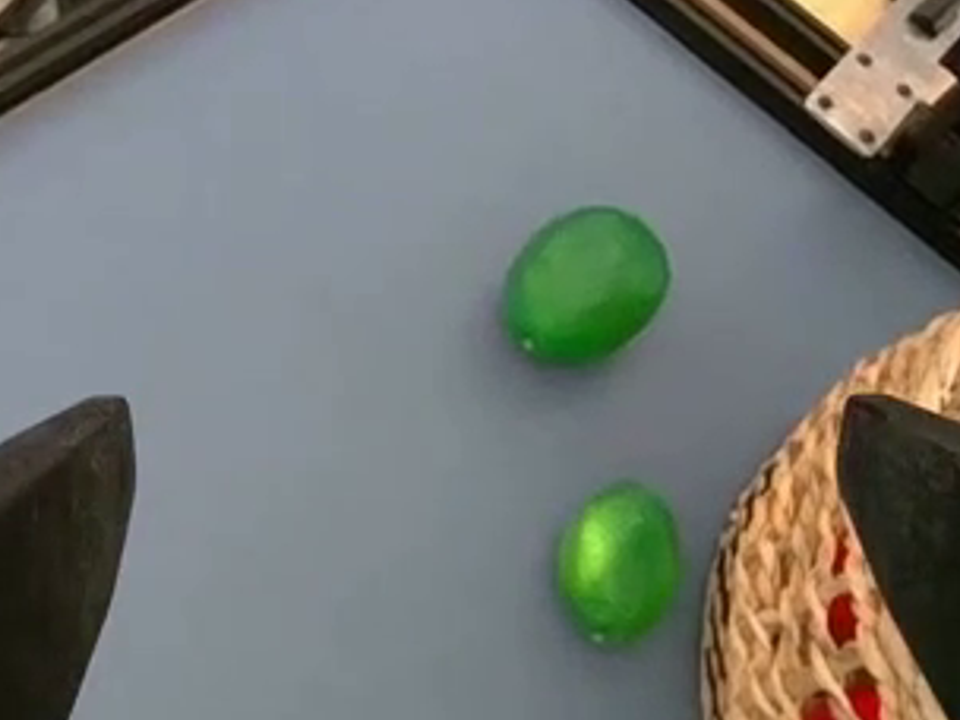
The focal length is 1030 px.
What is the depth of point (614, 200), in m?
0.561
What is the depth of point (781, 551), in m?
0.372
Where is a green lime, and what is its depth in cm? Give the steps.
Pixel: (588, 273)
Opposite edges: (521, 348), (644, 225)
Apparent size = √((644 − 521)² + (348 − 225)²) = 174 px
Real size ≈ 8.3 cm
Distance = focal length × real size / apparent size = 1030 × 8.3 / 174 = 49.1 cm
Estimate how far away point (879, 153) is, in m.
0.595
